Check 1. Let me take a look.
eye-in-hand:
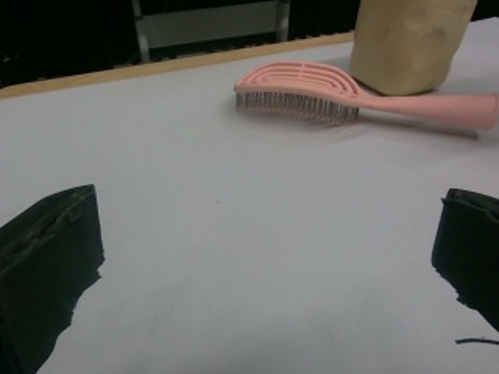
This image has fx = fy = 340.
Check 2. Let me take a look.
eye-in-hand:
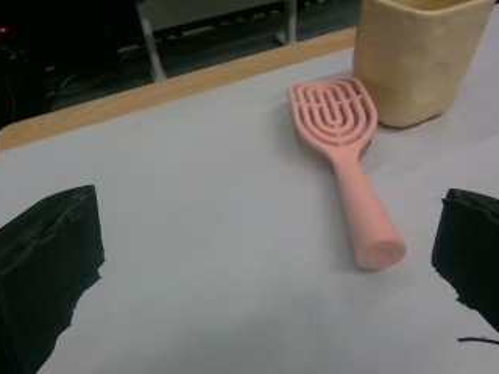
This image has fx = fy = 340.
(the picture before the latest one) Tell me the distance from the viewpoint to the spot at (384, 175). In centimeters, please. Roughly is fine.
Roughly 26 centimetres
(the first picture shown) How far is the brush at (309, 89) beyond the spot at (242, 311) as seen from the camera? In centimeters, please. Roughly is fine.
Roughly 13 centimetres
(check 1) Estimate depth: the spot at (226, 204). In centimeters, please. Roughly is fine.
Roughly 23 centimetres
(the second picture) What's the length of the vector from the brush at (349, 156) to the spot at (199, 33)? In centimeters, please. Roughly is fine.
Roughly 205 centimetres
